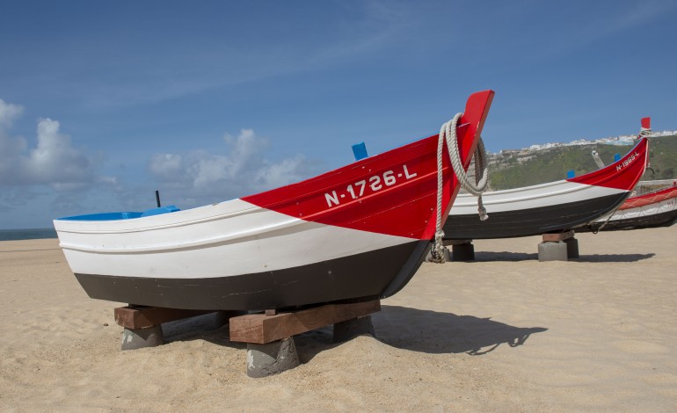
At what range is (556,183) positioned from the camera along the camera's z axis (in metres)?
9.98

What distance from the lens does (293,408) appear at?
3.07 meters

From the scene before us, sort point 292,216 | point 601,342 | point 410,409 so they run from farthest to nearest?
point 601,342 → point 292,216 → point 410,409

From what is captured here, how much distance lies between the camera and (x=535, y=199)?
10102mm

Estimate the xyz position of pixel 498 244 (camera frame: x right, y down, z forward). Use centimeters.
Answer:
(470, 113, 1477)

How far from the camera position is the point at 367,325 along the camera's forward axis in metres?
4.24

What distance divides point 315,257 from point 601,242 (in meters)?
12.3

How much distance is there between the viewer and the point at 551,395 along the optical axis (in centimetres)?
319

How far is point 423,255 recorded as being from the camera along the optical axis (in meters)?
3.81

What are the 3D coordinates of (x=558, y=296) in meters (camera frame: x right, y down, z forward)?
(2.85, 1.17, 6.48)

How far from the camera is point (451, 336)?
15.7 feet

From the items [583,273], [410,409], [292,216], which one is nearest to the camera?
[410,409]

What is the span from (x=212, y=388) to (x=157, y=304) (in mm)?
1257

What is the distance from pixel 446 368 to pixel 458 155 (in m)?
1.56

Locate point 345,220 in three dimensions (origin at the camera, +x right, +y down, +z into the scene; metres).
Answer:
(0.05, 0.10, 3.54)

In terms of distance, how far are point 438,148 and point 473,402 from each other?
65.9 inches

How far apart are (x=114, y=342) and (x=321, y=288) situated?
2.81 meters

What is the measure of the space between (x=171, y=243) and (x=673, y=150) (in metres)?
51.7

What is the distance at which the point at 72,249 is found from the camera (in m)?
5.27

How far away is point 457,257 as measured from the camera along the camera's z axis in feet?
37.0

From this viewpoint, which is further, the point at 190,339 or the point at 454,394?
the point at 190,339

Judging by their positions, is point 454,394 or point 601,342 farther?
point 601,342

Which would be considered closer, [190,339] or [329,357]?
[329,357]
